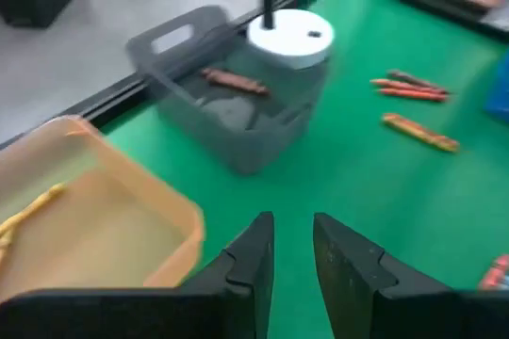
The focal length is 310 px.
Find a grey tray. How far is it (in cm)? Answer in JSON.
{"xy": [231, 85], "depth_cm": 41.3}
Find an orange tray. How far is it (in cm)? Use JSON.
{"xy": [74, 217], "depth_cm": 29.9}
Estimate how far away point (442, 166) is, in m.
0.358
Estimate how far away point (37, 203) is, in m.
0.296
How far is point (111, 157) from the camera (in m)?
0.287
